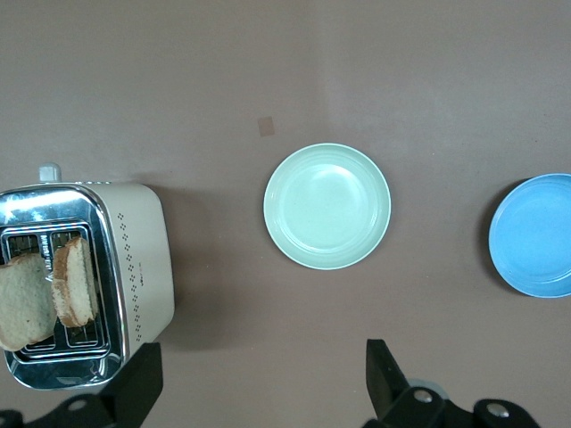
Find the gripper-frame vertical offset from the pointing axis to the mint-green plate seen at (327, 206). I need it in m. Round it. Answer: It's 0.05 meters up in the gripper's frame.
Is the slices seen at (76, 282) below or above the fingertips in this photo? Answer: The slices seen at (76, 282) appears above the fingertips in the photo.
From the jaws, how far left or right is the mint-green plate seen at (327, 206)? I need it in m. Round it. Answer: That's 0.07 meters right.
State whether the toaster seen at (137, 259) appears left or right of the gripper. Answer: The toaster seen at (137, 259)? left.
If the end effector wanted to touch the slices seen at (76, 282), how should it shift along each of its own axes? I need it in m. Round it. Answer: Go 0.22 meters left, 0.03 meters down and 0.21 meters forward.
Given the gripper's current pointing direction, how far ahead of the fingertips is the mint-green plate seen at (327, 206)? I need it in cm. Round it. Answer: About 40 centimeters along the axis.
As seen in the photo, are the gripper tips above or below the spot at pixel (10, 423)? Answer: In the photo, the gripper tips are above the spot at pixel (10, 423).
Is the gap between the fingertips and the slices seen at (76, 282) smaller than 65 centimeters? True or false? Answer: true
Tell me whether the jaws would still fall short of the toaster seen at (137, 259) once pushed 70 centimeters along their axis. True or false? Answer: false
